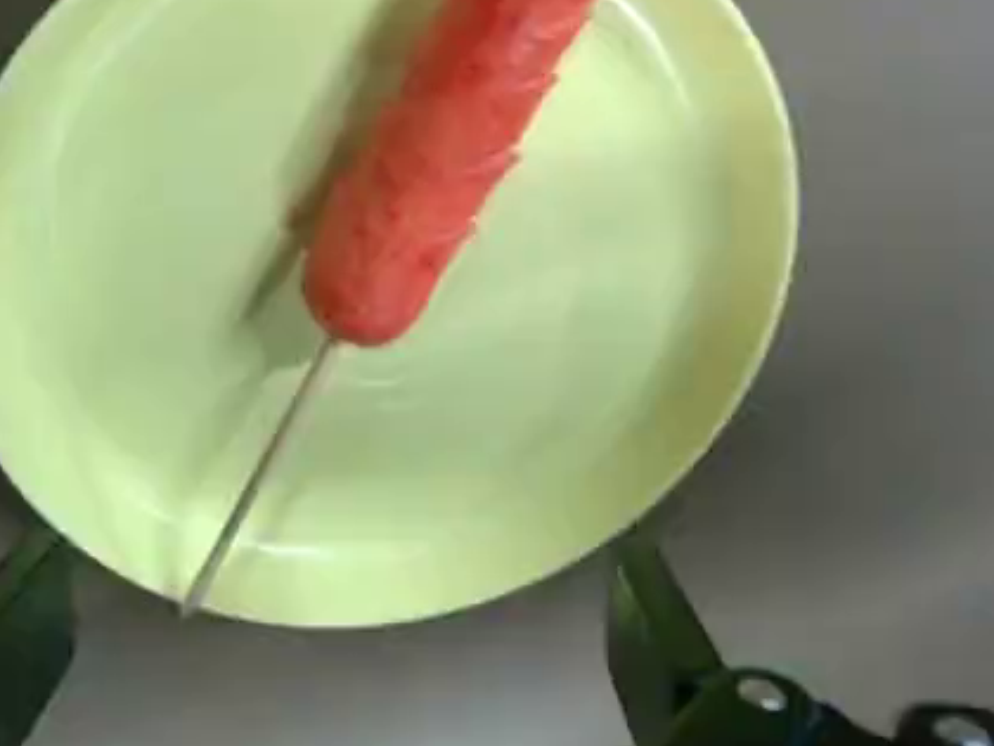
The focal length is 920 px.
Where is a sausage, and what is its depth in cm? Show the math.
Position in the image: (462, 117)
Endpoints: (405, 80), (517, 146)
Apparent size = √((517 − 405)² + (146 − 80)²) = 130 px
Physical size ≈ 2.4 cm
Distance = focal length × physical size / apparent size = 920 × 2.4 / 130 = 17.0 cm
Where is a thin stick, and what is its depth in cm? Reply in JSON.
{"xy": [259, 474], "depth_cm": 21.8}
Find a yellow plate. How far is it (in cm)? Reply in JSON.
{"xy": [128, 247], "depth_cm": 19.3}
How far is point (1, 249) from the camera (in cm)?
18.2
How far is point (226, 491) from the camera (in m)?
0.22
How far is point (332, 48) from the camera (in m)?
0.18
